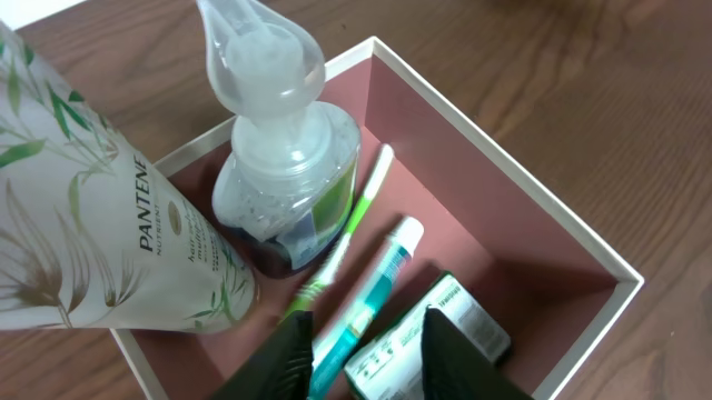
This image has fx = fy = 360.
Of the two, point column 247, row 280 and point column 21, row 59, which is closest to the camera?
Should be point column 21, row 59.
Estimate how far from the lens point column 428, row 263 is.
Around 0.253 m.
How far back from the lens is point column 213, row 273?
Point column 213, row 273 sits about 0.150 m away.
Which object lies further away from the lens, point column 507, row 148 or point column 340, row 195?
That's point column 507, row 148.
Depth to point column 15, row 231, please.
It's about 0.070 m away.
